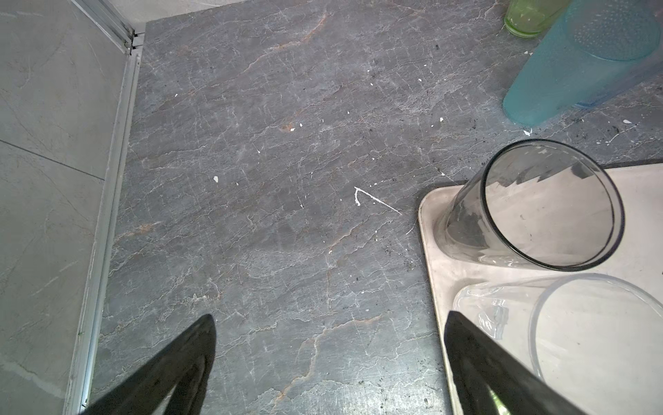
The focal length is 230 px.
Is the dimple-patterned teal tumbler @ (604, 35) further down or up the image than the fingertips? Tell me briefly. The dimple-patterned teal tumbler @ (604, 35) is further up in the image.
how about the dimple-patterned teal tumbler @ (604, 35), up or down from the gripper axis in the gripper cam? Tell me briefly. Direction: up.
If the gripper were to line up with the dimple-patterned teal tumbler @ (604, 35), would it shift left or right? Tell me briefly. Right.
